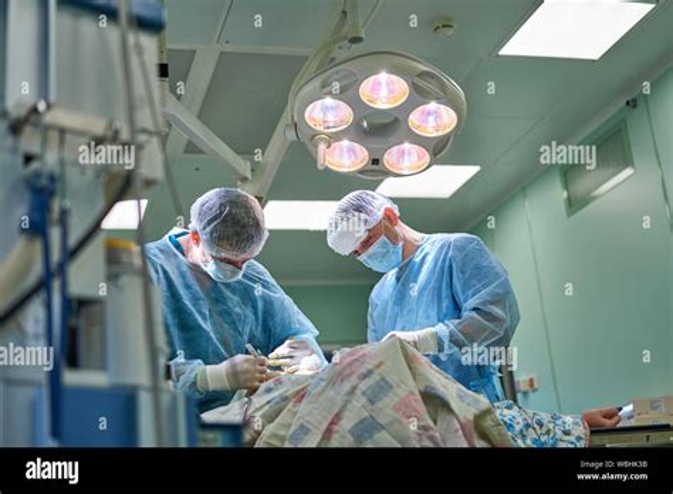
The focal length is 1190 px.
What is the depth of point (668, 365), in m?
5.08
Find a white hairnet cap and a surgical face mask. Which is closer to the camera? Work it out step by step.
White hairnet cap: pixel (229, 223), depth ≈ 393.3 cm
Surgical face mask: pixel (382, 256), depth ≈ 437.4 cm
Comparison: 393.3 < 437.4
Answer: white hairnet cap
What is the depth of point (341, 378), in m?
2.88
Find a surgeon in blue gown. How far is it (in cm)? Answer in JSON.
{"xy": [226, 303], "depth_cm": 396.0}
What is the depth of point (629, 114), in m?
5.25
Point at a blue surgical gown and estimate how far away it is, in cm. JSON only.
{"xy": [220, 314], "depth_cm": 390.7}
